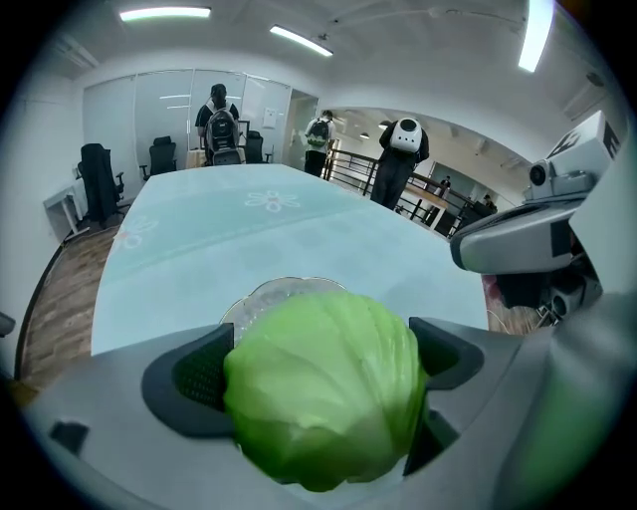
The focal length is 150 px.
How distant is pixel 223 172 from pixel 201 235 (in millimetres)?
508

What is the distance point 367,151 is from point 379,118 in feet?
3.36

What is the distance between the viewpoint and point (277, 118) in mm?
2818

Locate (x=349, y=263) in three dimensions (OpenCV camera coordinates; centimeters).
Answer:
(4.9, 1.8, 24.6)

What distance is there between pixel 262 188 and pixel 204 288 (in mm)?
395

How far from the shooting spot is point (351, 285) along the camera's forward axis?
207 mm

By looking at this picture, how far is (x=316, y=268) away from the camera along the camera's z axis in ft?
0.73

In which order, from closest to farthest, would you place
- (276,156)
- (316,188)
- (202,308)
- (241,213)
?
(202,308)
(241,213)
(316,188)
(276,156)

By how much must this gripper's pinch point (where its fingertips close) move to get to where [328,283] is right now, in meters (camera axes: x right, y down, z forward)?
(0.002, -0.017, 0.065)

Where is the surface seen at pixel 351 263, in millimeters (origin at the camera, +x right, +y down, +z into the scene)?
(52, 18, 245)

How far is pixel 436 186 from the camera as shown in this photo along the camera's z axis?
8.130 feet

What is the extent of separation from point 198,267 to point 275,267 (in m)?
0.11

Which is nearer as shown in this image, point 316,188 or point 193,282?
point 193,282

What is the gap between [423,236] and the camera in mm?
409

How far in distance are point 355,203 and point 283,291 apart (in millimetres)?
442

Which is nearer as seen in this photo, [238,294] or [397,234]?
[238,294]

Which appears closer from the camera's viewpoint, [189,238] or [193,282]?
[193,282]

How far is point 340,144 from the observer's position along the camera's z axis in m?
4.07

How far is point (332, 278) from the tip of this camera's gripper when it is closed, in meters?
0.10

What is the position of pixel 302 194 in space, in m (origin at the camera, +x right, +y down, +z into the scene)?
(-0.060, -0.190, 0.470)

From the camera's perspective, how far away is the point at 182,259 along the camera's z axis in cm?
17.5

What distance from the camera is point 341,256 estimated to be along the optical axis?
0.26m

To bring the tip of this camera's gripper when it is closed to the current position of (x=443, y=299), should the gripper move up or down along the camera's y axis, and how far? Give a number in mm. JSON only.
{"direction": "down", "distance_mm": 28}

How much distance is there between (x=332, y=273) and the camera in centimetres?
22.1

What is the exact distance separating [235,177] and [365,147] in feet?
15.10

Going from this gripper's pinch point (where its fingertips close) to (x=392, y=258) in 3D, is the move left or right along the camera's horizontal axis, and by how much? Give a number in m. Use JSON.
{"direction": "right", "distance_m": 0.135}

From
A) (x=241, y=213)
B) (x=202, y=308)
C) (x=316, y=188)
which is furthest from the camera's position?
(x=316, y=188)
